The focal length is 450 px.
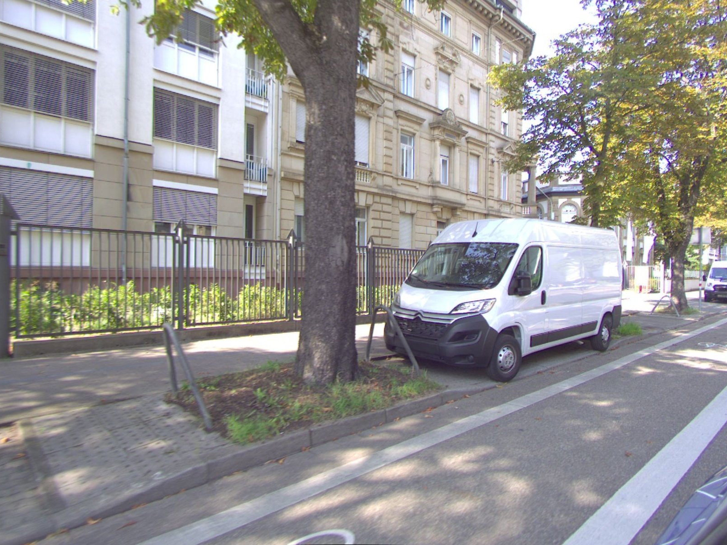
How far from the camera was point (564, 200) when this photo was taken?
38.4 metres

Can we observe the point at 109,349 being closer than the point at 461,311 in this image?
No

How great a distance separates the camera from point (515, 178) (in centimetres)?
2907

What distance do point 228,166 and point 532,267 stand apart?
11247 millimetres

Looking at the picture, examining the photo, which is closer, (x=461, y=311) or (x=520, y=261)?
(x=461, y=311)

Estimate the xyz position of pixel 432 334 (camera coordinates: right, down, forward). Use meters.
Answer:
(1.00, 0.85, 6.53)

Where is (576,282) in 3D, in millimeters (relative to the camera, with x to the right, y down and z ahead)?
(3813, 165, 8198)

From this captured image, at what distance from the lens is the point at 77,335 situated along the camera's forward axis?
7.31 m

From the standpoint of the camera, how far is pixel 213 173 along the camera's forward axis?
15124mm

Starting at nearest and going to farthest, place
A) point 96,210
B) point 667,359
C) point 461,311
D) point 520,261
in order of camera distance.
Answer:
point 461,311
point 520,261
point 667,359
point 96,210

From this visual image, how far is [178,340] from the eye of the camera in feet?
26.7

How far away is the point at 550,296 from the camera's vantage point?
7.47 metres

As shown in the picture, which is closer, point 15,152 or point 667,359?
point 667,359

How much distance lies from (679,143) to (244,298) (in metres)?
11.9

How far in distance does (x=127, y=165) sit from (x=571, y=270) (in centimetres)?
1208

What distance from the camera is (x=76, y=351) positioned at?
6974mm

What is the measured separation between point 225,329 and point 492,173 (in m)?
21.9

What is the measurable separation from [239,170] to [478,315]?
11684 millimetres

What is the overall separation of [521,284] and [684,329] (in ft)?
30.3

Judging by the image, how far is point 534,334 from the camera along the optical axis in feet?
23.4

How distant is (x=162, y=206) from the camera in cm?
1381

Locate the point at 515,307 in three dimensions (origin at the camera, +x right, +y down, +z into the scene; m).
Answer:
(2.22, 0.49, 6.69)

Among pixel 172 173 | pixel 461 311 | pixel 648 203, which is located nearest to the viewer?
pixel 461 311
